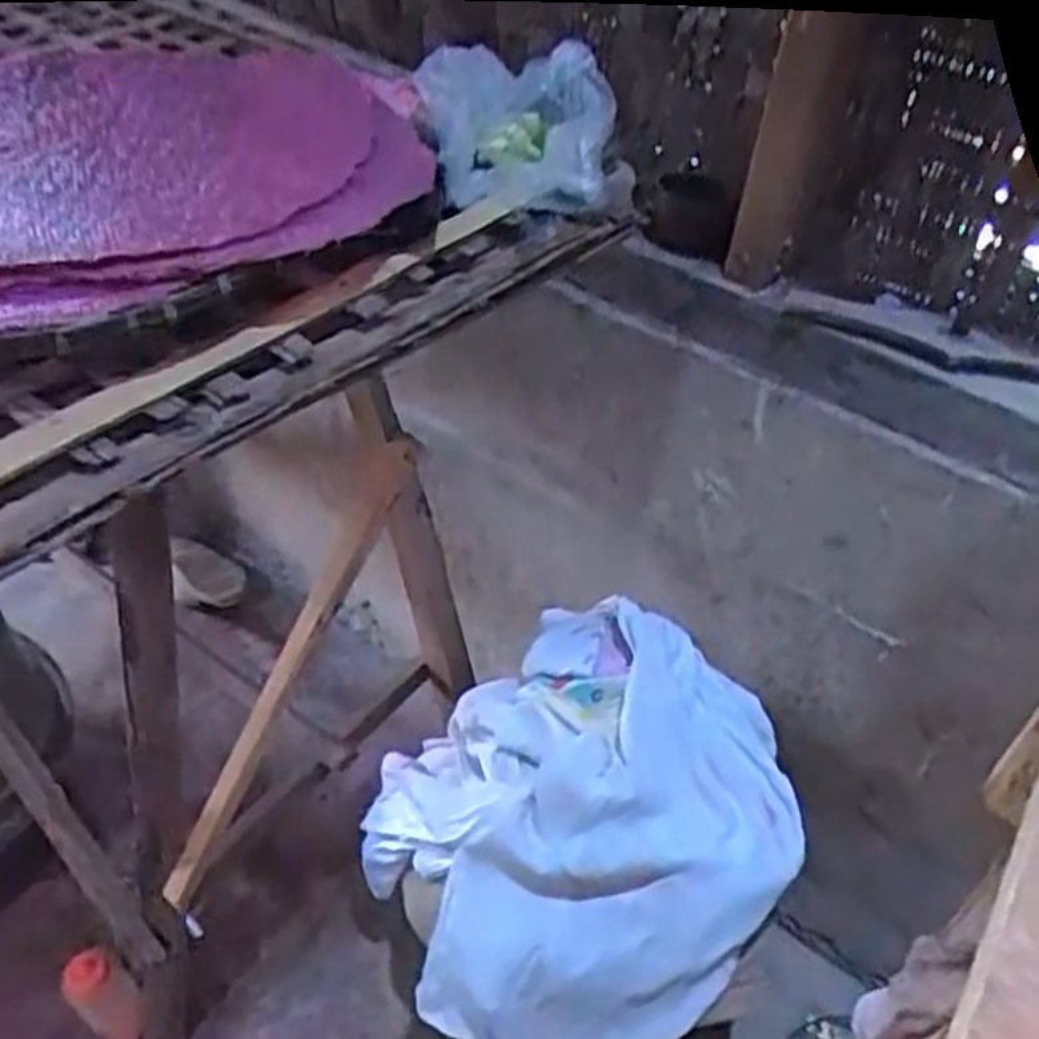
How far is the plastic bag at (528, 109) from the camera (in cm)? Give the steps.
Edges: (422, 102), (616, 102)
Real size ≈ 14.2 cm
Apparent size = 616 - 422 = 194 px
Focal length ≈ 990 px
Distance from the camera = focal length · real size / apparent size = 990 · 14.2 / 194 = 72.5 cm
